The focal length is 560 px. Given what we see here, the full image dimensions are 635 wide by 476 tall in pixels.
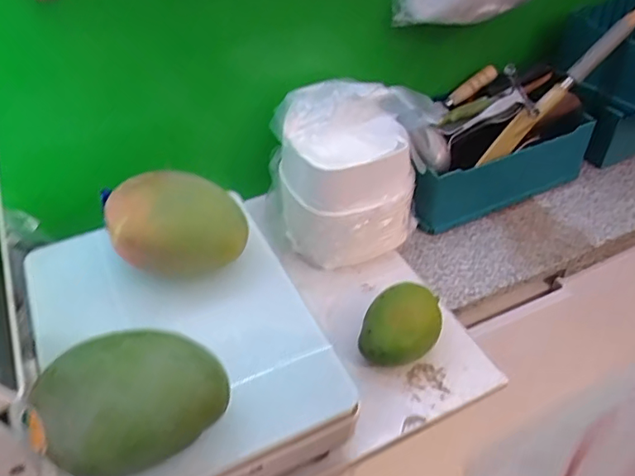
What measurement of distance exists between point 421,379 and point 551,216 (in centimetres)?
39.2

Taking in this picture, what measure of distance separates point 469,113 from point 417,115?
20.8cm

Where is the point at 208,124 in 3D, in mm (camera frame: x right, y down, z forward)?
(-219, -229, 1131)

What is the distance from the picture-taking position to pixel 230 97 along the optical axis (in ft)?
3.490

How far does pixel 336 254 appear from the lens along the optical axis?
2.415 feet

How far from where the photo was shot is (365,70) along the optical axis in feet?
3.537

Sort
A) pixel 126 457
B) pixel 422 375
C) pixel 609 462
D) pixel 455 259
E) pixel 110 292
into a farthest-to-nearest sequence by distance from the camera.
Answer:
pixel 455 259 → pixel 422 375 → pixel 110 292 → pixel 126 457 → pixel 609 462

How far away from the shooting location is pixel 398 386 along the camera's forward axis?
646 millimetres

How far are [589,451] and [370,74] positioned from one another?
3.125ft

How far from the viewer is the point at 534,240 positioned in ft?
2.739

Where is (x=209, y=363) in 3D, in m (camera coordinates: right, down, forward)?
(-0.088, 0.102, 0.457)

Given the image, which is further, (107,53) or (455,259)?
(107,53)

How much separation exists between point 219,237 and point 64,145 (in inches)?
27.52

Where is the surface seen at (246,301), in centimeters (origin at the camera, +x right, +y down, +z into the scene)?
(-7.4, 6.6, 58.6)

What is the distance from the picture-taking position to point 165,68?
102.9 cm

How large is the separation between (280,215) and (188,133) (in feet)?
1.521

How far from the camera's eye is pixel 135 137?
1.148m

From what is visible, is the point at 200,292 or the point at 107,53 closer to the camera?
the point at 200,292

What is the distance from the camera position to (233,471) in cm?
47.8

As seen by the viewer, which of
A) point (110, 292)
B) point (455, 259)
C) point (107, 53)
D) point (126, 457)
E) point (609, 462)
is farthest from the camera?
point (107, 53)

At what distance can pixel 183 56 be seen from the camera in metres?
1.009

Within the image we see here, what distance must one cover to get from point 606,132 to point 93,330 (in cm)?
83.1
